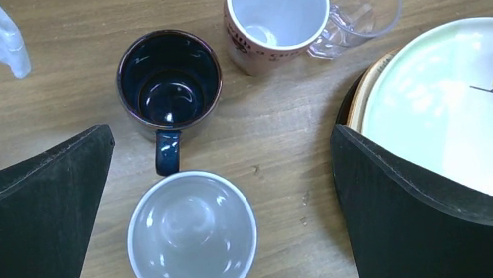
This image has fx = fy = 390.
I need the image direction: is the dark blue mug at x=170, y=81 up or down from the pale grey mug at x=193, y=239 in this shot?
up
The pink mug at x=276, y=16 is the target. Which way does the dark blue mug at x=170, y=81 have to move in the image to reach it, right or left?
right
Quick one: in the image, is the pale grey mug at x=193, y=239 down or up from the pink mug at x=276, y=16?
down
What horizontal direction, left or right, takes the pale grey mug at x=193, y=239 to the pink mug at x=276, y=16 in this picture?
right
